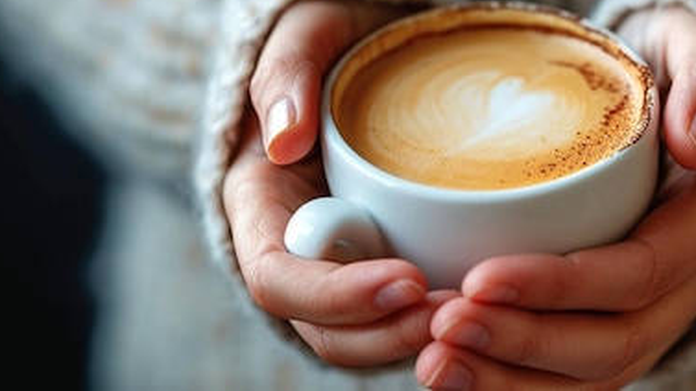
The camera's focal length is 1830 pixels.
Operator: So how far away from us is the white ceramic cup at (473, 213) in this picture? Measure in cm. No need to be exact.
Robot: 55
Operator: Find the distance between the cup rim at (493, 192) and the camera. Measure in cm. No need to be exact.
Robot: 55
Operator: Using depth, how far is the spot at pixel (514, 253) from the cup rim at (493, 192)? Measure in cm. No need to be exact.
Robot: 2
Operator: What is the distance between the spot at pixel (567, 233) and the white ceramic cup at (473, 213), measured point to point? Measure in cm. No need to be exact.
Robot: 3
